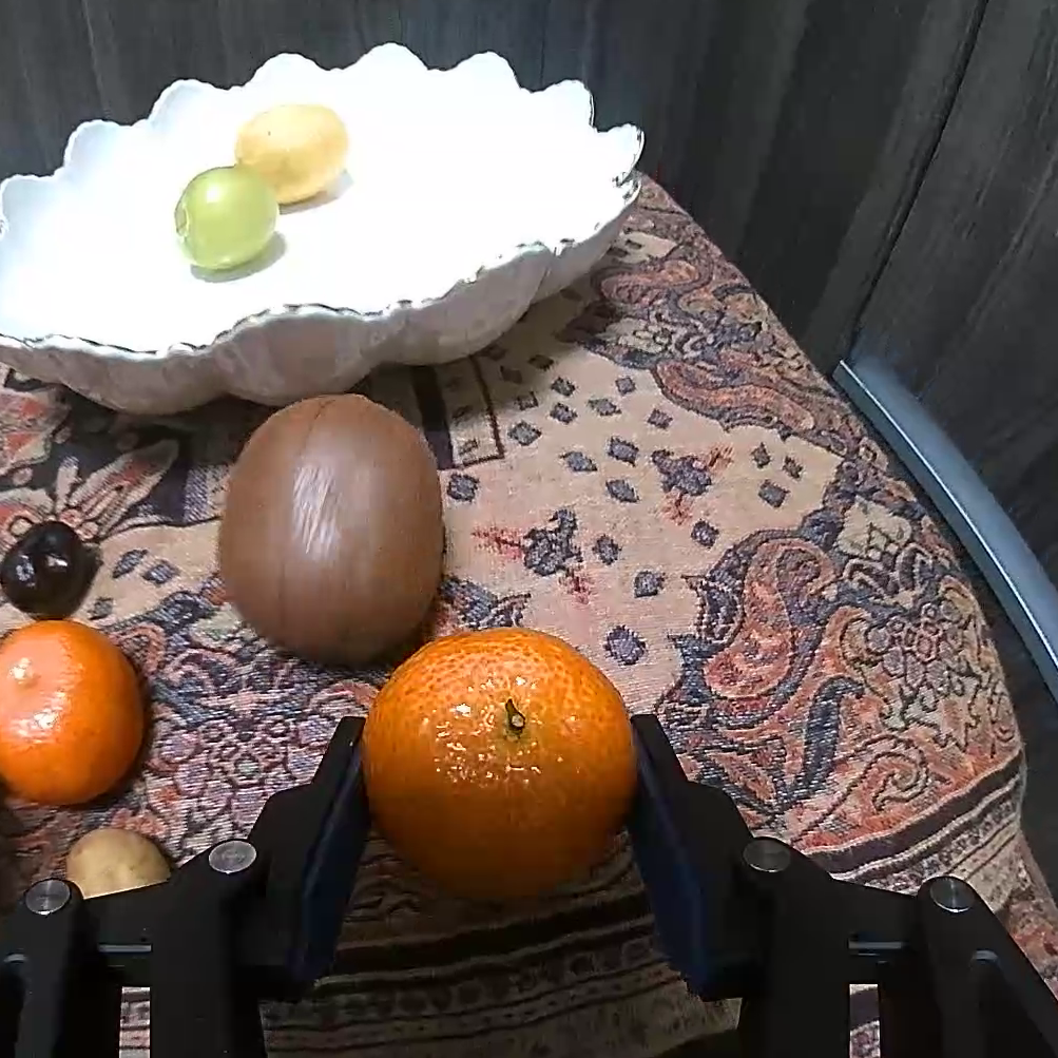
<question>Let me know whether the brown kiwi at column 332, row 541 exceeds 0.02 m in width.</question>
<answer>Yes.</answer>
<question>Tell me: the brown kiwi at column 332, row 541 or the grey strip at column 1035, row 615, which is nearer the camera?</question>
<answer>The brown kiwi.</answer>
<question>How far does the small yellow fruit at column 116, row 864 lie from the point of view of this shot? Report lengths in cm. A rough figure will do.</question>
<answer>11 cm.</answer>
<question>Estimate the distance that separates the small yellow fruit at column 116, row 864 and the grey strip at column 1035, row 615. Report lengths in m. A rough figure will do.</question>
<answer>0.40 m.</answer>
